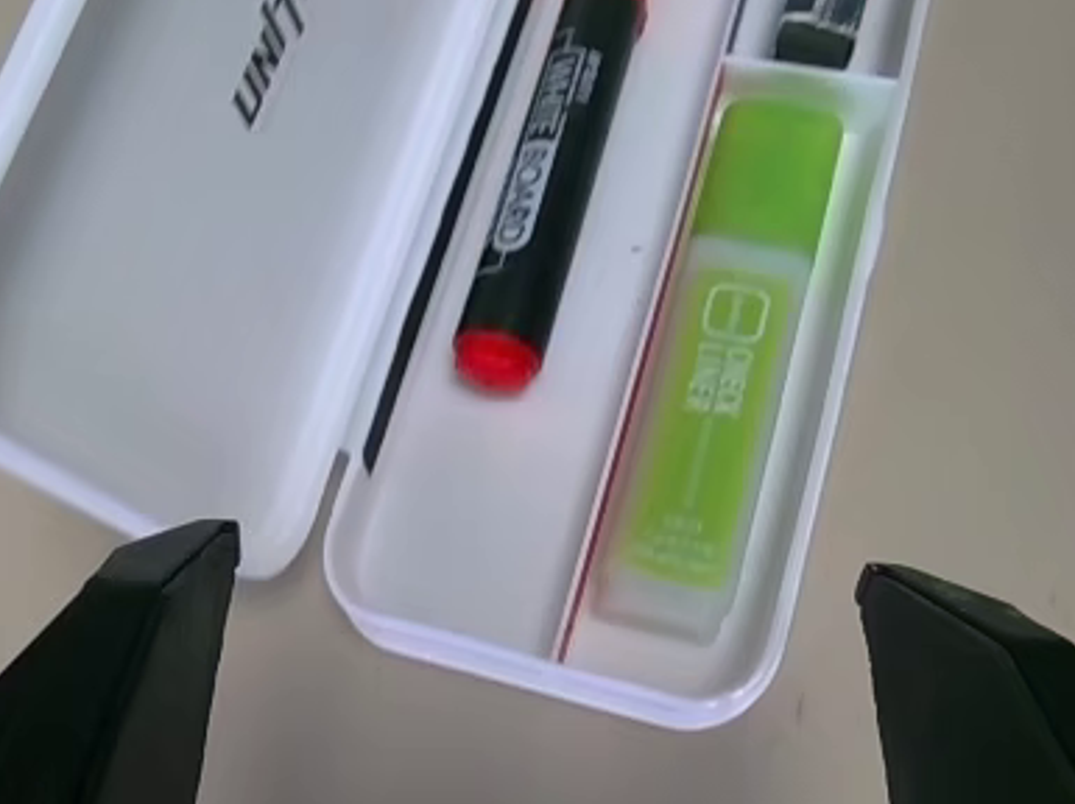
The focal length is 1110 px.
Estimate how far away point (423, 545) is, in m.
0.215
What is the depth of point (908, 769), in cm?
10.7
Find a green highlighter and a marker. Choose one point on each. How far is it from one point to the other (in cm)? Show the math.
Green highlighter: pixel (671, 576), depth ≈ 20.2 cm
Marker: pixel (526, 258), depth ≈ 22.1 cm
Difference across the image ≈ 6.8 cm
Depth difference = 22.1 - 20.2 = 1.9 cm
Total distance = √(difference across the image² + depth difference²) = √(6.8² + 1.9²) = 7.1 cm
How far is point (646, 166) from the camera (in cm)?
23.5
